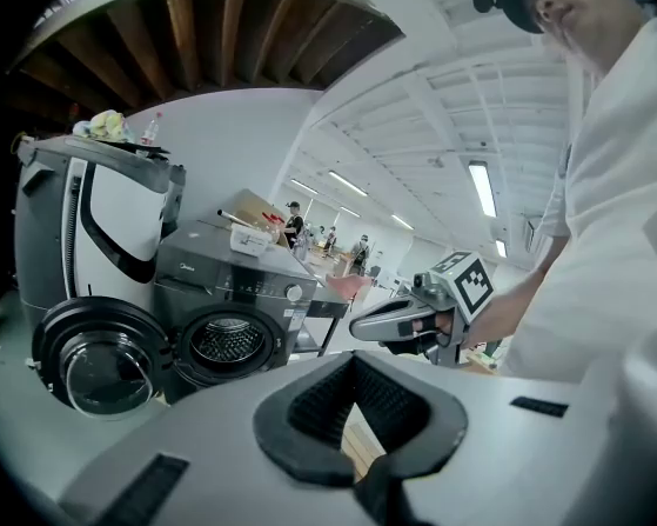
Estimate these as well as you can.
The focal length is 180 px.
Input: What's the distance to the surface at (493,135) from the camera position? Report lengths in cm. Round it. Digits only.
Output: 88
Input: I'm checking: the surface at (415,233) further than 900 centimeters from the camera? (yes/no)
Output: no
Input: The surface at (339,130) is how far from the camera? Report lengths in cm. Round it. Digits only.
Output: 237
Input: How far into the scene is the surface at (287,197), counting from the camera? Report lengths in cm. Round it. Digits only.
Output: 484
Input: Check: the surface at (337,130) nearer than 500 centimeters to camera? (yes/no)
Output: yes
